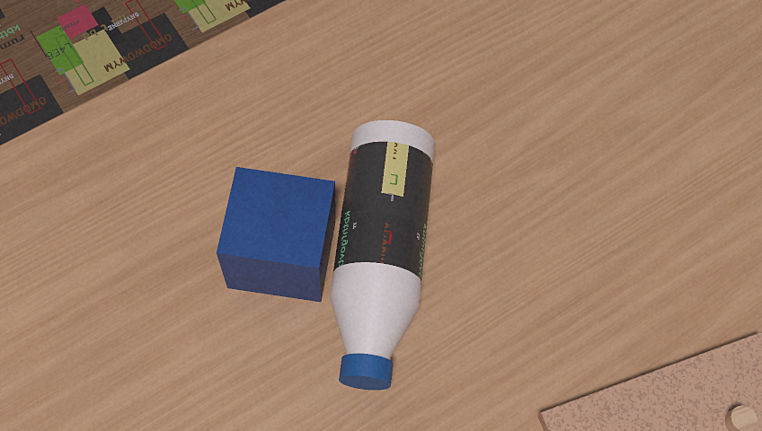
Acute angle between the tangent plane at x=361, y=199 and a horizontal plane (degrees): 34
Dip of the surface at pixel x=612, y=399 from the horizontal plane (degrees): 0
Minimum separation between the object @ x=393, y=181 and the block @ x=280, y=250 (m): 0.004
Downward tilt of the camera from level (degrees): 66
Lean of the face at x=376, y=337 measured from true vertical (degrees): 63
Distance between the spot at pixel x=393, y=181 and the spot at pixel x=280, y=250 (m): 0.080
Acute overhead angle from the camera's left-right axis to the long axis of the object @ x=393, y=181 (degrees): 84
